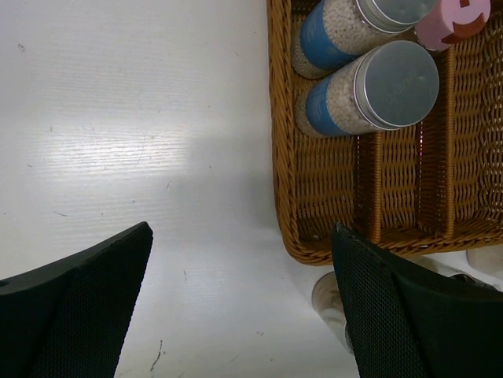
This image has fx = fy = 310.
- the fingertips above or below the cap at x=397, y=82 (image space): below
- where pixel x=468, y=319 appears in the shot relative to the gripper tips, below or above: below
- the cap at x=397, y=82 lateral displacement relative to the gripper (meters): right by 0.103
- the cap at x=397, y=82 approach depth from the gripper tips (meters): 0.106
